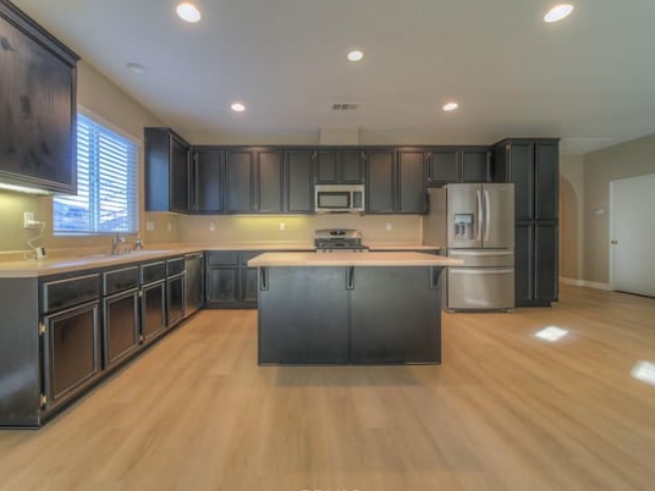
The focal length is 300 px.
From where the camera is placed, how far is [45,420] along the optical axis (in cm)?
168

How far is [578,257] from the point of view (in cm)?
664

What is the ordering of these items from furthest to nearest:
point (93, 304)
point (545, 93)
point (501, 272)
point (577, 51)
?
point (501, 272), point (545, 93), point (577, 51), point (93, 304)

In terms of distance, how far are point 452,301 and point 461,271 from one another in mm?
436

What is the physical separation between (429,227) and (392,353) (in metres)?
2.90

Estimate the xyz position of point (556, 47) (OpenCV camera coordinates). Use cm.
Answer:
(196, -171, 277)

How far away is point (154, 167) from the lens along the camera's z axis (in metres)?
3.88

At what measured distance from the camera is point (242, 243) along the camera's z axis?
5.02 meters

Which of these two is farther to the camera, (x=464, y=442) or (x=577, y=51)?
(x=577, y=51)

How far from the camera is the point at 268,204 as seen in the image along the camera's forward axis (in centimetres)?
480

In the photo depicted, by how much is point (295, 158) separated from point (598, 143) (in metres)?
5.44

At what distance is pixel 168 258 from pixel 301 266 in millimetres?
1696

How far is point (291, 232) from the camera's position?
5.21m

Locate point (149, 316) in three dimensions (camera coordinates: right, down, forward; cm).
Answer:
(-173, 69, 282)

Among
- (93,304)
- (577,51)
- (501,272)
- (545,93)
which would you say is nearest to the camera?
(93,304)

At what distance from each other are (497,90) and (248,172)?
3441mm

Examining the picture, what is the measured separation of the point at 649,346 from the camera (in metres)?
3.18

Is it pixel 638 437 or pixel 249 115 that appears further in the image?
pixel 249 115

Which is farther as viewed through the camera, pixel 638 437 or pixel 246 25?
pixel 246 25

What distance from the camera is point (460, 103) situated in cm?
389

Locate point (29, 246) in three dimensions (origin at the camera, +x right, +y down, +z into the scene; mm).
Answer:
(-2248, 4, 2140)

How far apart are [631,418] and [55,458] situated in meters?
3.22

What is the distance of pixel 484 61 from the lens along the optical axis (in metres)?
2.96
